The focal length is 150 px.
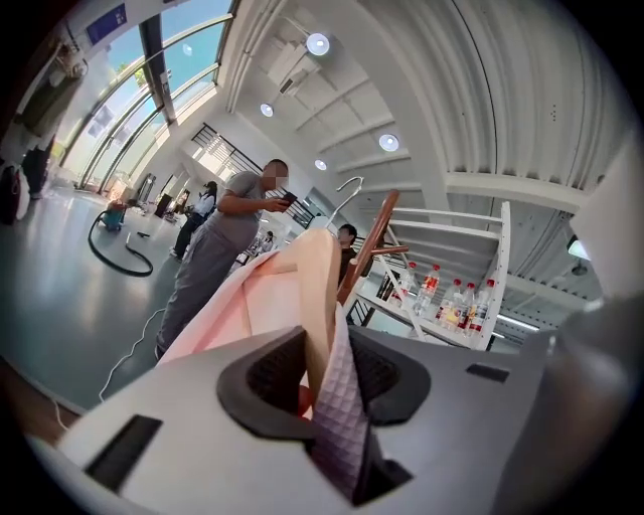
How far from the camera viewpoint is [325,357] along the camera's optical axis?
0.083 metres

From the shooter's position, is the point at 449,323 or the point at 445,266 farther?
the point at 445,266

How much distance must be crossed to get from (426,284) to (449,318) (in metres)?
0.162

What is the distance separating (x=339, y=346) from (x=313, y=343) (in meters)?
0.018

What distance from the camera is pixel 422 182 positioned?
46.31 inches

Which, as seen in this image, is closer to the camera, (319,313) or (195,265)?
(319,313)

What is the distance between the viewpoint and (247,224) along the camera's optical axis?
863mm

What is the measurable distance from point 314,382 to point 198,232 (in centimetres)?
105.0

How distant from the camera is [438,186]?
3.628 ft

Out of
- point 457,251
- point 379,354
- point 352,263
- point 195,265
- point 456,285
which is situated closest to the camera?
point 379,354

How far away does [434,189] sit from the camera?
3.808 ft

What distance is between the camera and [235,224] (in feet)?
2.703

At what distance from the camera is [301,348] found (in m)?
0.090

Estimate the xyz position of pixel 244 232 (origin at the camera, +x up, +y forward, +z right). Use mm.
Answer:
(136, 867, -477)

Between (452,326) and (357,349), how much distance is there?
22.24 inches

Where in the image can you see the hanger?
[319,281]

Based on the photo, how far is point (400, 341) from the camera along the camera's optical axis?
68 millimetres

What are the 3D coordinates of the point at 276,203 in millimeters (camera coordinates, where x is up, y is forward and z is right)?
(308, 863, -274)
